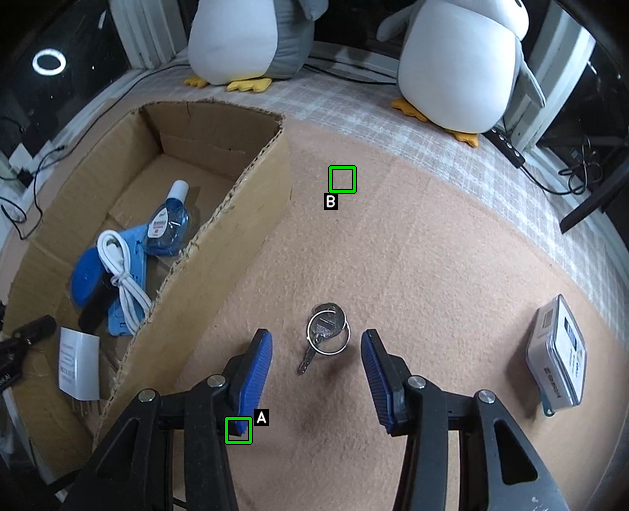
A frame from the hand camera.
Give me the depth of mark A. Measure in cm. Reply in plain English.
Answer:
Looking through the camera, mark A is about 6 cm away.
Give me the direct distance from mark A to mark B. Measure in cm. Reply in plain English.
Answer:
distance from mark A to mark B is roughly 17 cm
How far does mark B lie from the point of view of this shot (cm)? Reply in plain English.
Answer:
From the lens, mark B is about 17 cm away.
